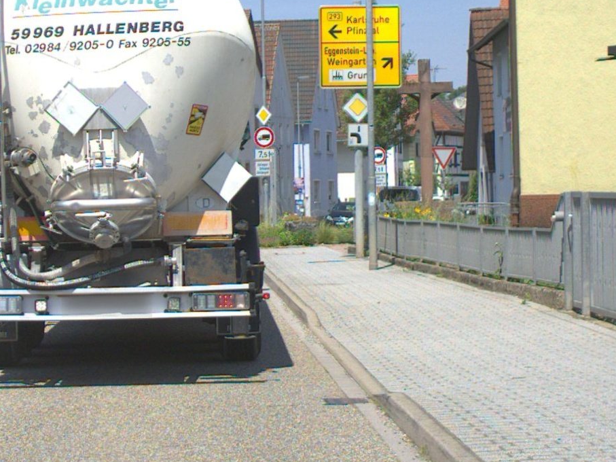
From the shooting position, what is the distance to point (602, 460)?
12.0m

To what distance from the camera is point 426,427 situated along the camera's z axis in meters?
14.3

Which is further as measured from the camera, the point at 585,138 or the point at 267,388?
the point at 585,138

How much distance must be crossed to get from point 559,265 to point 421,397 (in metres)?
10.6

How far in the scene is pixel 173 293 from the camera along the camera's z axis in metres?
17.8

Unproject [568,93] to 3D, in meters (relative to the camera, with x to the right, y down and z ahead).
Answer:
(3.74, -1.97, 33.81)

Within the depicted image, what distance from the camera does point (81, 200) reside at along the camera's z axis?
17883 mm

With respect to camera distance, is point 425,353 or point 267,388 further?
point 425,353

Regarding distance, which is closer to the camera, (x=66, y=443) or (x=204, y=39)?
(x=66, y=443)

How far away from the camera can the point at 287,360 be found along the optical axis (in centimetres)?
2097

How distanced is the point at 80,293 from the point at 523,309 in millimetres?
8627

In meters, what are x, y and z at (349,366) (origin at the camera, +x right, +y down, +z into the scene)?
(0.35, 1.15, 20.00)

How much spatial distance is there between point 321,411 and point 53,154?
3202 mm

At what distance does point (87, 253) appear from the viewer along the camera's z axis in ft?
67.6

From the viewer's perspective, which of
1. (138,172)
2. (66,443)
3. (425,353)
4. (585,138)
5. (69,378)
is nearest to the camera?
(66,443)

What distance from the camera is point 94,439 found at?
1456 centimetres

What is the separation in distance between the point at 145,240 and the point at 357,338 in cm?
552

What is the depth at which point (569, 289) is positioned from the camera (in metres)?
26.4

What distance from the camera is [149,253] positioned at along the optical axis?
67.6ft

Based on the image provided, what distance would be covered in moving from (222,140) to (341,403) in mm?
2563

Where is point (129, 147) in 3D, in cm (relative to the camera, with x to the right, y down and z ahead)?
(-137, -63, 1774)

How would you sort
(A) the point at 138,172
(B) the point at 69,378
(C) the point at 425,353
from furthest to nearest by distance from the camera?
(C) the point at 425,353
(B) the point at 69,378
(A) the point at 138,172

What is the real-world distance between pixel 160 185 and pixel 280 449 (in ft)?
14.0
